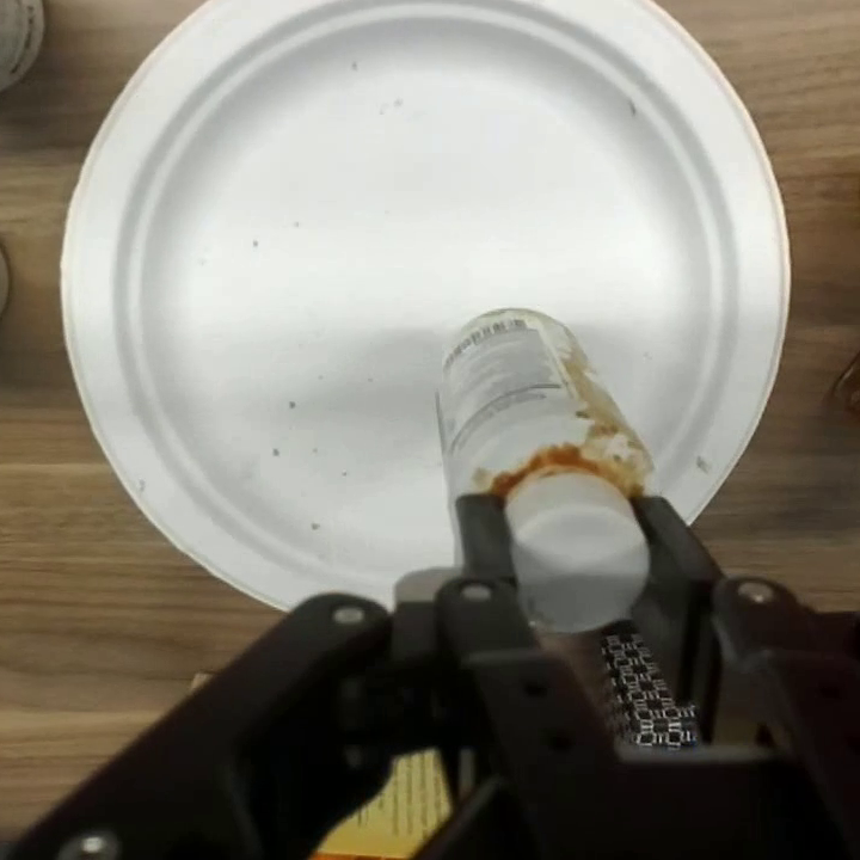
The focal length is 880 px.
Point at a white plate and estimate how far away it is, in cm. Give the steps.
Position in the image: (380, 226)
Edges: (62, 304), (788, 304)
Span in the image = 788 - 62 = 726 px
Real span ~ 21.6 cm
Distance = focal length * real span / span in the image = 880 * 21.6 / 726 = 26.2 cm
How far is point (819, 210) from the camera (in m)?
0.273
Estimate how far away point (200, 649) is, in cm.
33.2
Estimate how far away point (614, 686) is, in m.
0.292
